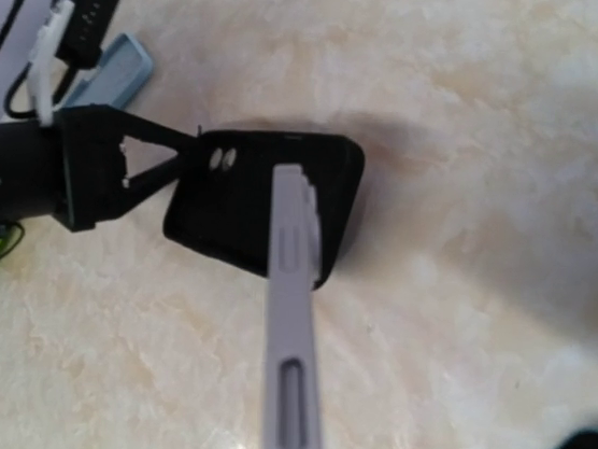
measured distance the spot at [380, 51] to the spot at [557, 405] (inches) = 8.4
3D distance between the spot at [226, 130] and the spot at [242, 442] (inches) = 7.2
the spot at [242, 442] rearward offset from the spot at [523, 368] (inches) = 2.5
the spot at [380, 51] distance from lens (inches) = 12.3
the spot at [557, 405] vs the spot at [226, 130] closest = spot at [557, 405]
less depth (the spot at [384, 299] vs the spot at [411, 12]) = spot at [384, 299]
direct distance the spot at [523, 368]–the spot at [411, 12] (inches) = 8.3
